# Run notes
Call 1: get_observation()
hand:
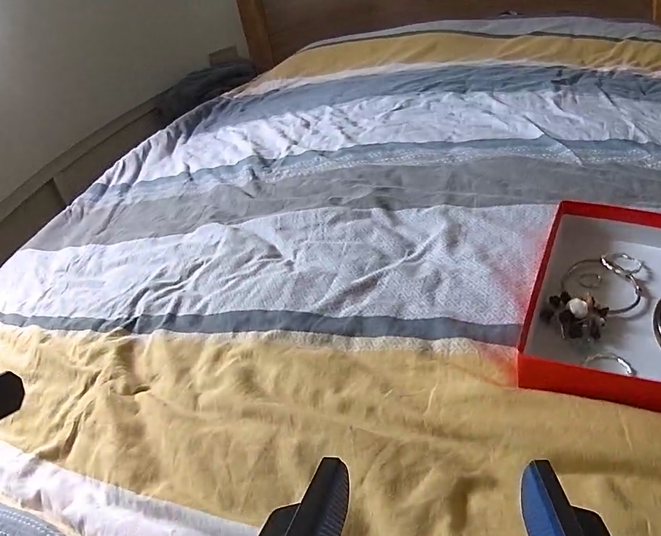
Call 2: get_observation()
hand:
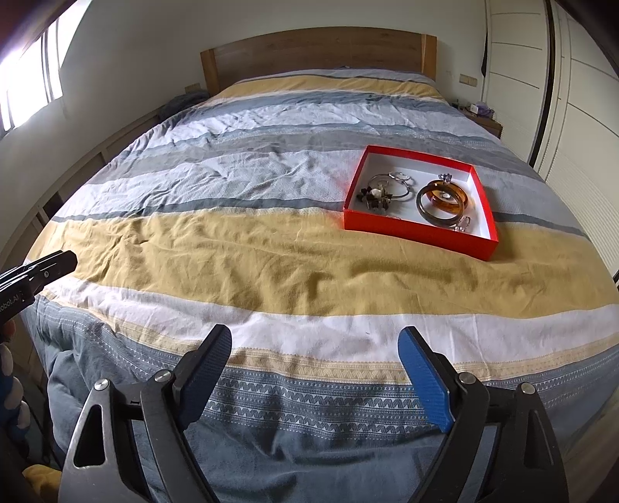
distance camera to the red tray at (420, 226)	10 inches.
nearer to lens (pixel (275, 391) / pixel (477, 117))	Pixel (275, 391).
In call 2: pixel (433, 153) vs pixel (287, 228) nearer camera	Pixel (287, 228).
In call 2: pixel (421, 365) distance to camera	3 inches.
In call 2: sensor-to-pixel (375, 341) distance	8 inches.
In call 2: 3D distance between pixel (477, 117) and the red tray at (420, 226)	68 inches.
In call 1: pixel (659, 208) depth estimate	16 inches.
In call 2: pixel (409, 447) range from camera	5 inches.
